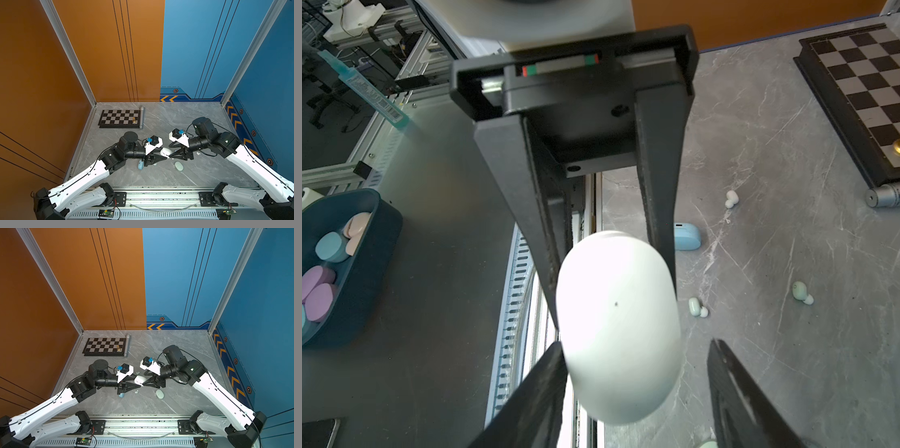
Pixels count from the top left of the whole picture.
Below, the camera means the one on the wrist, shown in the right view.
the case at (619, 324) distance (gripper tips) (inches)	0.9
